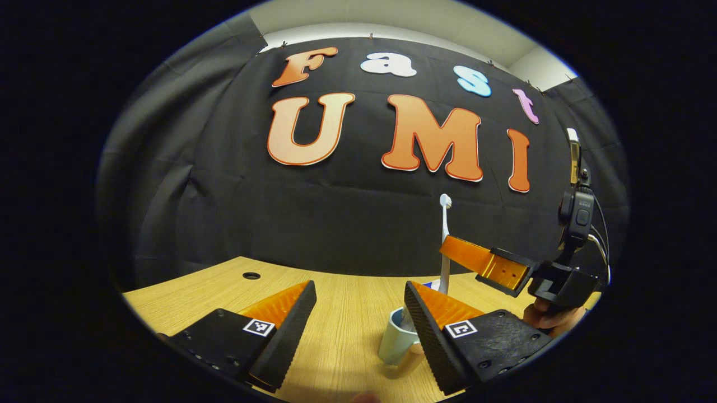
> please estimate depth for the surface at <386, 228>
Its depth is about 61.0 cm.
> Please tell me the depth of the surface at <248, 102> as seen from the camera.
The surface at <248, 102> sits about 57.7 cm away.
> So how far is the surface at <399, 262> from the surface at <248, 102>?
101.1 cm
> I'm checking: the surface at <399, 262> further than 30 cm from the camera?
yes
